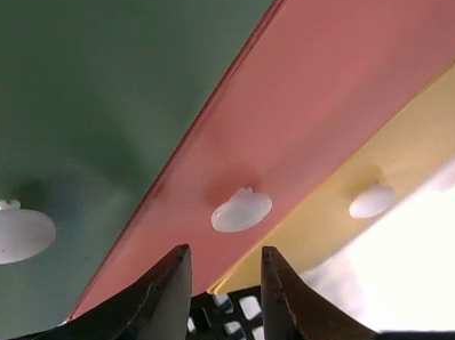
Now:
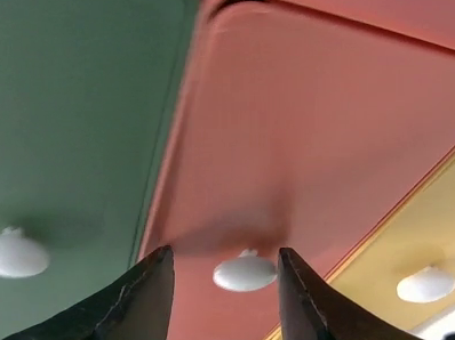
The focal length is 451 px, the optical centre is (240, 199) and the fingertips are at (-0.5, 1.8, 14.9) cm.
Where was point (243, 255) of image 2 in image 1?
[239, 194]
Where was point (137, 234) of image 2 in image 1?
[137, 190]
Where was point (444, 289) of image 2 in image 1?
[384, 203]
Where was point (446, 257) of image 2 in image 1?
[385, 174]
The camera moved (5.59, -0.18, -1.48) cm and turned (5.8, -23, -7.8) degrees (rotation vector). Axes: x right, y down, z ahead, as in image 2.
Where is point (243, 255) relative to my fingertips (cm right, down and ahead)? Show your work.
In image 1: (239, 194)
Lens distortion: small
Without the rotation = (239, 194) rotated by (-5.8, 23, 7.8) degrees = (428, 255)
Shift in x = 428 - 243 = 185 px
Pixels from centre = 428 - 240 = 188 px
Depth = (focal length * move right - pixels from centre * move ahead) / shift = (451 * 5.59 - 188 * (-1.48)) / 185 = (2521.09 - (-278.24)) / 185 = 2799.33 / 185 = 15.1 cm
Right of the camera = (x - centre x) * depth / focal length = (243 - 240) * 15.1 / 451 = 0.1 cm
Down from the camera = (y - centre y) * depth / focal length = (255 - 199) * 15.1 / 451 = 1.9 cm
From the fingertips = (right, down, depth) - fingertips = (0.1, 1.9, 15.1) - (-0.5, 1.8, 14.9) = (0.6, 0.1, 0.2) cm
If I closed now, would that point be between the fingertips? yes
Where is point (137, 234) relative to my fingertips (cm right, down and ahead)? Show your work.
In image 1: (137, 190)
Lens distortion: small
Without the rotation = (137, 190) rotated by (-5.8, 23, 7.8) degrees = (319, 235)
Shift in x = 319 - 137 = 182 px
Pixels from centre = 319 - 240 = 79 px
Depth = (focal length * move right - pixels from centre * move ahead) / shift = (451 * 5.59 - 79 * (-1.48)) / 182 = (2521.09 - (-116.92)) / 182 = 2638.01 / 182 = 14.5 cm
Right of the camera = (x - centre x) * depth / focal length = (137 - 240) * 14.5 / 451 = -3.3 cm
Down from the camera = (y - centre y) * depth / focal length = (234 - 199) * 14.5 / 451 = 1.1 cm
From the fingertips = (right, down, depth) - fingertips = (-3.3, 1.1, 14.5) - (-0.5, 1.8, 14.9) = (-2.8, -0.7, -0.4) cm
If I closed now, would that point be between the fingertips? maybe
